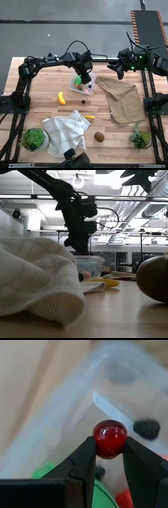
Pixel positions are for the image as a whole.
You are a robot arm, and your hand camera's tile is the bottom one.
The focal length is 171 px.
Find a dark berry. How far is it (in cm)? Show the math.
Location: (146, 429)
Opposite edges: (133, 426), (159, 431)
Size in the image = √((159 - 133)² + (431 - 426)²) = 26 px
Real size ≈ 2.7 cm
Distance = focal length · real size / size in the image = 171 · 2.7 / 26 = 17.8 cm
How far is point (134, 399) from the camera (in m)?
0.189
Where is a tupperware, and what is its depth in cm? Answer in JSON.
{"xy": [166, 393], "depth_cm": 19.4}
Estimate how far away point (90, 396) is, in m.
0.183
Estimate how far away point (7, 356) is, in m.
0.171
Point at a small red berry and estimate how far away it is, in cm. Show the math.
Location: (110, 438)
Opposite edges: (106, 420), (115, 457)
Size in the image = √((115 - 106)² + (457 - 420)²) = 38 px
Real size ≈ 2.2 cm
Distance = focal length · real size / size in the image = 171 · 2.2 / 38 = 9.9 cm
